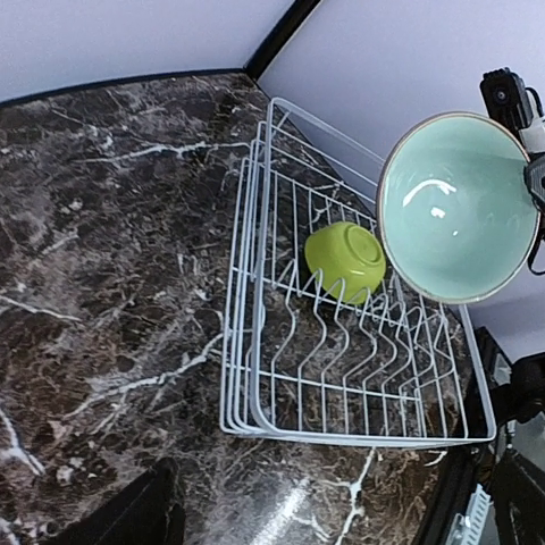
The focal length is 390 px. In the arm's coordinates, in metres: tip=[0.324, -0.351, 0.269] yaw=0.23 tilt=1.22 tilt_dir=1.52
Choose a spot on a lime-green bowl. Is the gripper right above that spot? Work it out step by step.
Lime-green bowl: at (344, 249)
Going straight down, the gripper lands at: (146, 507)
Gap right in the image ≈ 0.147 m
Gap up in the image ≈ 0.302 m
Image right, in the arm's axes = (cos(yaw), sin(yaw)) = (cos(0.23), sin(0.23)) = (0.974, 0.228)
Image up, in the arm's axes = (-sin(yaw), cos(yaw)) = (-0.228, 0.974)
Move = gap right × image right + gap up × image up = 0.147 × (0.974, 0.228) + 0.302 × (-0.228, 0.974) = (0.074, 0.328) m
Target = tip + move = (0.324, -0.351) + (0.074, 0.328) = (0.398, -0.023) m
Distance to move = √(0.074² + 0.328²) = 0.336 m
Lined up (within 0.02 m)? 0.336 ≥ 0.02, so no
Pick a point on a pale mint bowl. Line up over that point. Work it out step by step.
Pale mint bowl: at (458, 215)
Going straight down, the gripper lands at: (146, 507)
Gap right in the image ≈ 0.107 m
Gap up in the image ≈ 0.178 m
Image right, in the arm's axes = (cos(yaw), sin(yaw)) = (cos(0.23), sin(0.23)) = (0.974, 0.228)
Image up, in the arm's axes = (-sin(yaw), cos(yaw)) = (-0.228, 0.974)
Move = gap right × image right + gap up × image up = 0.107 × (0.974, 0.228) + 0.178 × (-0.228, 0.974) = (0.064, 0.198) m
Target = tip + move = (0.324, -0.351) + (0.064, 0.198) = (0.388, -0.153) m
Distance to move = √(0.064² + 0.198²) = 0.208 m
Lined up to begin with (within 0.02 m)? 0.208 ≥ 0.02, so no
